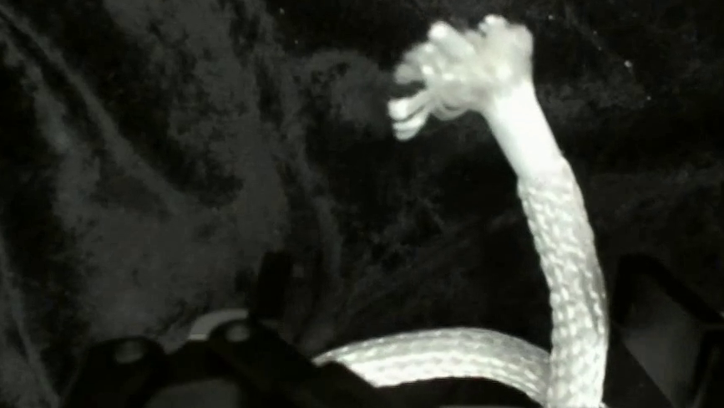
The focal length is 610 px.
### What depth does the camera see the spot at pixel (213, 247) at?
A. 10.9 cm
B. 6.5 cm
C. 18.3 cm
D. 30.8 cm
C.

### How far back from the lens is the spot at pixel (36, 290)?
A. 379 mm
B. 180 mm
B.

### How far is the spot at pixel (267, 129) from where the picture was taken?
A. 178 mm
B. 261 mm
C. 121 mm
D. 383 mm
A.

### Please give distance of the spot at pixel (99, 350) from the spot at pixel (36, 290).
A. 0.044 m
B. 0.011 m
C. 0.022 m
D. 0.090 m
D.

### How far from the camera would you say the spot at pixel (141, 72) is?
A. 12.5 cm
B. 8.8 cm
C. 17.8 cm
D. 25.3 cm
C.

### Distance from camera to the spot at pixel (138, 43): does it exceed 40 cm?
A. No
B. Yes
A.

